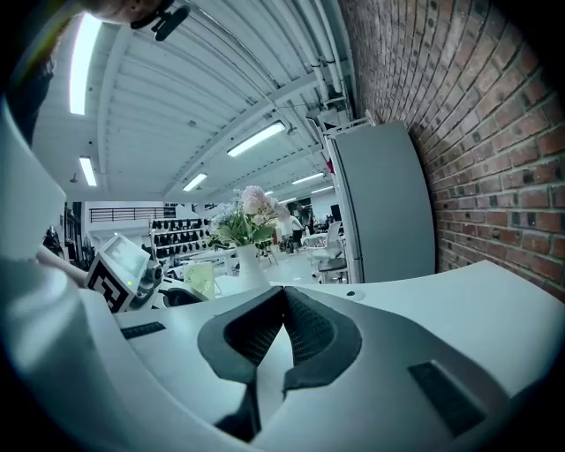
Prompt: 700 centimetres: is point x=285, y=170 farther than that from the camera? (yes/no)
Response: No

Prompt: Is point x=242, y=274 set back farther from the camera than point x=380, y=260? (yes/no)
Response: No

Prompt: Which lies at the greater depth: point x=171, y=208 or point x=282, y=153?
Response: Point x=171, y=208 is further.

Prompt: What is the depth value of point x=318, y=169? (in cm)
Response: Maybe 389 centimetres.

